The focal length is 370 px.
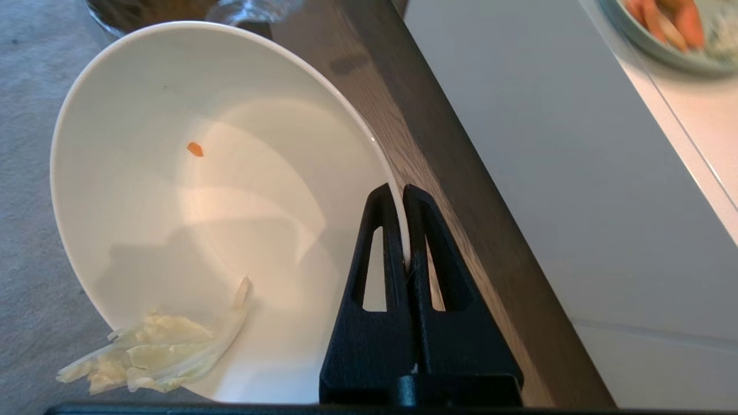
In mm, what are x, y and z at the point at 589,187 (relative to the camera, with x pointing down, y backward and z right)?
(-26, -412, 248)

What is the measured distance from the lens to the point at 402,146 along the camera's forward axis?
74.2 centimetres

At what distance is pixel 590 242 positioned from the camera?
1.475 feet

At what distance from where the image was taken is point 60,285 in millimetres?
610

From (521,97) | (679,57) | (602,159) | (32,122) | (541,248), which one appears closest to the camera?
(679,57)

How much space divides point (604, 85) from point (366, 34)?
571mm

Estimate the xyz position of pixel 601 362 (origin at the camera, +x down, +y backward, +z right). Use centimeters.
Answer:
(22.5, -54.0, 34.2)

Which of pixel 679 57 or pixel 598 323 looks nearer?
pixel 679 57

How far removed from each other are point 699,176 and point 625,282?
15.9cm

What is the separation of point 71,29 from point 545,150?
0.893m

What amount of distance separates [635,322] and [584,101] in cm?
27.4

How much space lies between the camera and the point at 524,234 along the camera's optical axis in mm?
581

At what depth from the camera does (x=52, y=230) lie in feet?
2.063

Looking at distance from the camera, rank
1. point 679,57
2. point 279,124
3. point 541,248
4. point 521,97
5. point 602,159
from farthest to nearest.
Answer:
point 541,248, point 521,97, point 602,159, point 679,57, point 279,124

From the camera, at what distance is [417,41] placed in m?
0.627

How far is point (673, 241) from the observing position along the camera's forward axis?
13.65 inches

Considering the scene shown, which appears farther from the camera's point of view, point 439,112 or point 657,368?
point 439,112

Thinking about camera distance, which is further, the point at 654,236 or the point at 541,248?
the point at 541,248

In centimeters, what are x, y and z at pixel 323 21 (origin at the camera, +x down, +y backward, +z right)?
(-40.8, -79.4, -9.9)

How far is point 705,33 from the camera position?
0.338 meters

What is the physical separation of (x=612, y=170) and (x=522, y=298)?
38.2 cm

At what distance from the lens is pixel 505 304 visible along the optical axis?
2.254 feet

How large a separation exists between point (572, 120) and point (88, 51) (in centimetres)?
85.7
